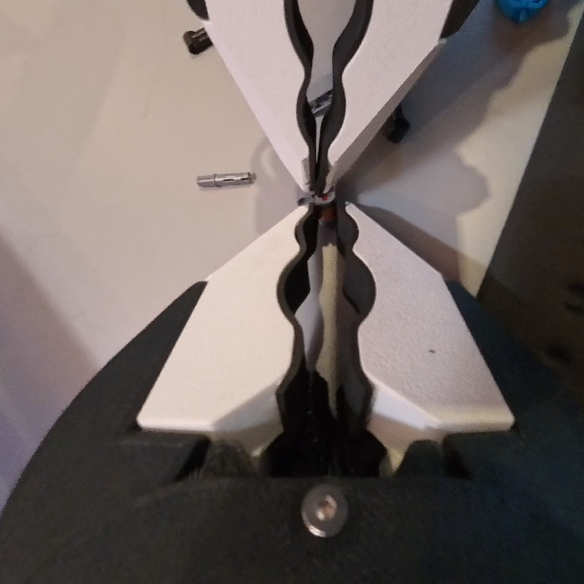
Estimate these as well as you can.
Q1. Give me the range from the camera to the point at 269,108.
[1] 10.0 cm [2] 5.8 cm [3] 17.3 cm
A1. [1] 10.0 cm

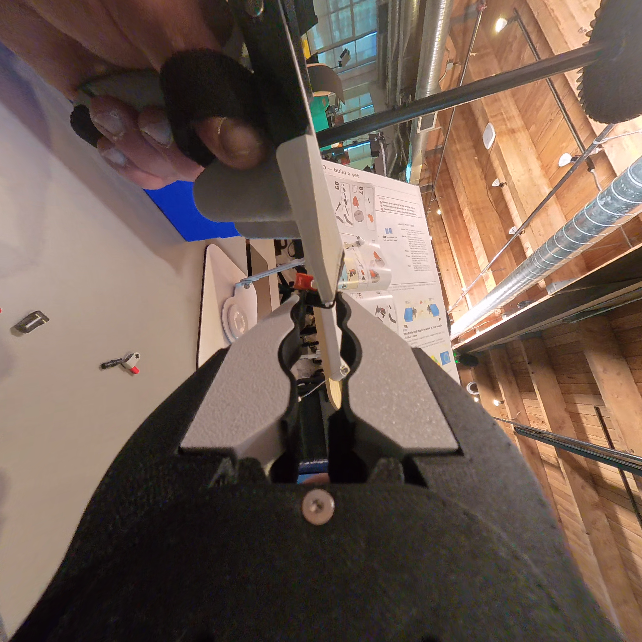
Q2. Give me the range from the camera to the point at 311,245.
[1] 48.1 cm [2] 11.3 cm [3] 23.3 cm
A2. [2] 11.3 cm

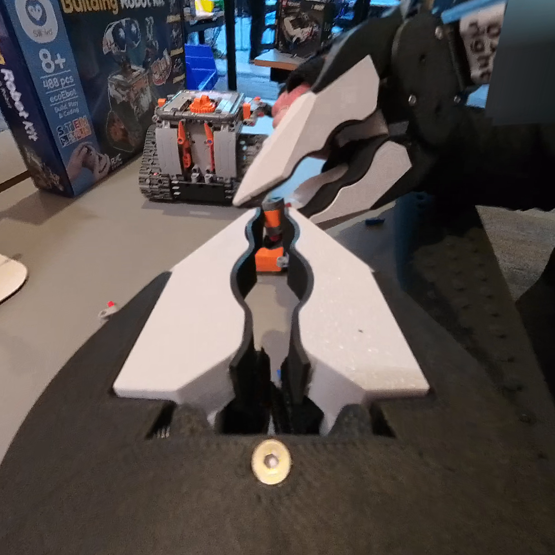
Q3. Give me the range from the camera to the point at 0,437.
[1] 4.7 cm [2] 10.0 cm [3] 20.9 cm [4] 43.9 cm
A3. [3] 20.9 cm

